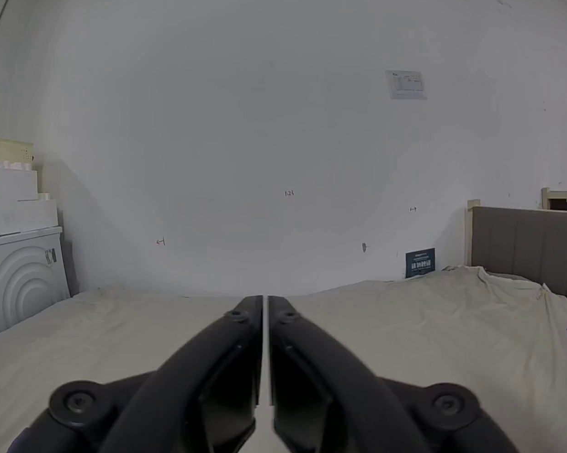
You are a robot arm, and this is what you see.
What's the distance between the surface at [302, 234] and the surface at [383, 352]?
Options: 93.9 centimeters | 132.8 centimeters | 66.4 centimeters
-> 66.4 centimeters
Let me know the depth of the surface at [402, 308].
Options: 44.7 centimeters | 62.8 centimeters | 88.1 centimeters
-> 88.1 centimeters
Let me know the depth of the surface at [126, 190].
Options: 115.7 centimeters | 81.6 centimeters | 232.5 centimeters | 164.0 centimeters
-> 115.7 centimeters
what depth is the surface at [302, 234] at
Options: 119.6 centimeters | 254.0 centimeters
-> 119.6 centimeters
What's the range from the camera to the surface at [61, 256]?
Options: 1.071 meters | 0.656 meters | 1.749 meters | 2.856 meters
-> 1.071 meters
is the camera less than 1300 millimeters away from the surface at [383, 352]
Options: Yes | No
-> Yes
